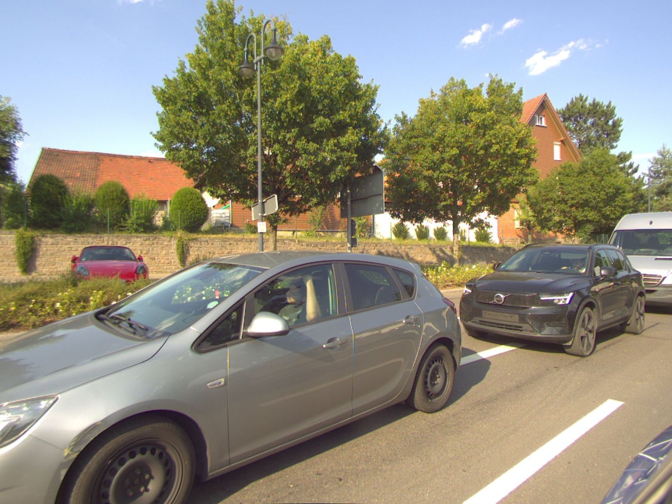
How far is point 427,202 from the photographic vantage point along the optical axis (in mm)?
17964

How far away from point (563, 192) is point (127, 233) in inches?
989

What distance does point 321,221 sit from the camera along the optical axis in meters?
27.9

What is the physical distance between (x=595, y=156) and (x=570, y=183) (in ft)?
7.34

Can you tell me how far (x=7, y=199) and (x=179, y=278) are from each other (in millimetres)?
21420

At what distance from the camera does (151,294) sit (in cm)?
342

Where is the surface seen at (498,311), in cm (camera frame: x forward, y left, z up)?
(639, -243, -85)

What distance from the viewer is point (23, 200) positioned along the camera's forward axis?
19.1 m

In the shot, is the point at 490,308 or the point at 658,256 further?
the point at 658,256

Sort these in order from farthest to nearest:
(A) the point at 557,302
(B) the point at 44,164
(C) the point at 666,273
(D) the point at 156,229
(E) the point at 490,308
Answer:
(B) the point at 44,164
(D) the point at 156,229
(C) the point at 666,273
(E) the point at 490,308
(A) the point at 557,302

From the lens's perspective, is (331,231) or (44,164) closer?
(331,231)

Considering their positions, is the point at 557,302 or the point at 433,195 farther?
the point at 433,195

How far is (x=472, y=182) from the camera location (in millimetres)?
19273

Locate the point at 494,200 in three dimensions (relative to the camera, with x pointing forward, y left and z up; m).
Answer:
(20.31, -7.58, 2.38)

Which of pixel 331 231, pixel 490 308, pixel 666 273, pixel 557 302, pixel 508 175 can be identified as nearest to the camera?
pixel 557 302

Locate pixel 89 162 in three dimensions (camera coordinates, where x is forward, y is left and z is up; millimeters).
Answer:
(38266, 23293, 8125)

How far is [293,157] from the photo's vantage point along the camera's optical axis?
12.4 meters

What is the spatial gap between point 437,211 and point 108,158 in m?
34.9

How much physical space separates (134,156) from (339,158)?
120ft

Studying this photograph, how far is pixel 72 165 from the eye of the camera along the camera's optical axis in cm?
3702

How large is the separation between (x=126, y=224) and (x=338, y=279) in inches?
818

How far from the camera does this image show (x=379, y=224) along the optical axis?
30367 mm

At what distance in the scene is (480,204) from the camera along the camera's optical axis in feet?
64.3
